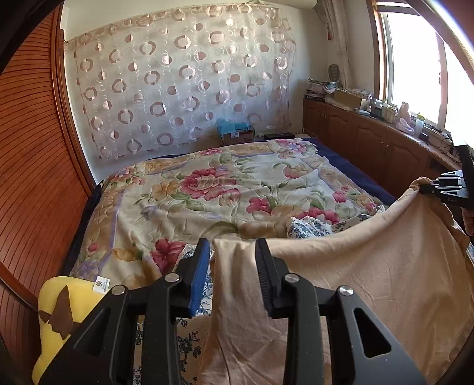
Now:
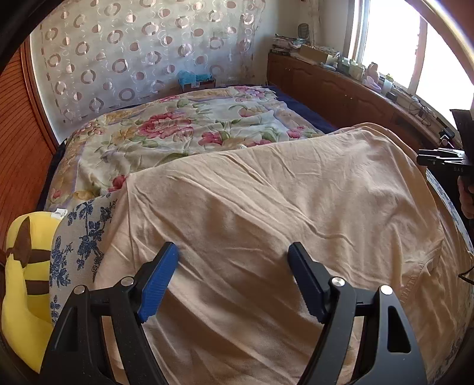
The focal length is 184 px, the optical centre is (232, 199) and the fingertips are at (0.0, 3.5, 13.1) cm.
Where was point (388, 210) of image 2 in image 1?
[432, 313]
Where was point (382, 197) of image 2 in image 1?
[429, 303]
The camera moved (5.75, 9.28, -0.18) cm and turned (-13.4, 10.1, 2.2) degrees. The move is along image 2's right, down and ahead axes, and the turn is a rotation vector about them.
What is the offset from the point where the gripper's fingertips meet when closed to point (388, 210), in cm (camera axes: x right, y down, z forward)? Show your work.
In image 1: (432, 313)
Lens distortion: too large to triangulate
Depth by eye ≈ 15.2 cm
Right of the camera ≈ 17.8 cm
Down from the camera ≈ 1.3 cm
From the fingertips = (right, down, depth) - fingertips = (17.8, 1.3, 15.2) - (0.0, 3.5, 13.1) = (17.8, -2.2, 2.1) cm
Is that point where the fingertips would close? no
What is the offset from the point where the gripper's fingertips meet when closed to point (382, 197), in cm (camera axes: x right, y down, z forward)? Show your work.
In image 1: (429, 303)
Lens distortion: too large to triangulate
Depth by eye ≈ 16.4 cm
Right of the camera ≈ 17.7 cm
Down from the camera ≈ -0.1 cm
From the fingertips = (right, down, depth) - fingertips = (17.7, -0.1, 16.4) - (0.0, 3.5, 13.1) = (17.7, -3.6, 3.3) cm
Is that point where the fingertips would close? no
